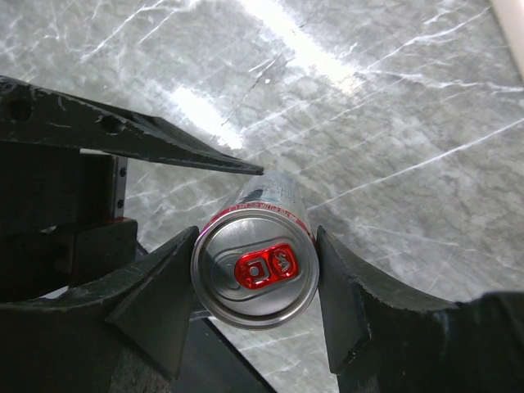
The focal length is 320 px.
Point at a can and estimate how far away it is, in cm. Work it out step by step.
Location: (255, 269)
Edge pixels: (191, 270), (314, 238)
Apparent span = sqrt((314 - 191)^2 + (270 - 238)^2) = 127 px
Actual span ≈ 4.9 cm
Depth = focal length * actual span / apparent span = 320 * 4.9 / 127 = 12.3 cm
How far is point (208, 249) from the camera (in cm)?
12.5
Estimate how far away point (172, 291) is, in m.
0.106
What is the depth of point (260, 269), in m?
0.123
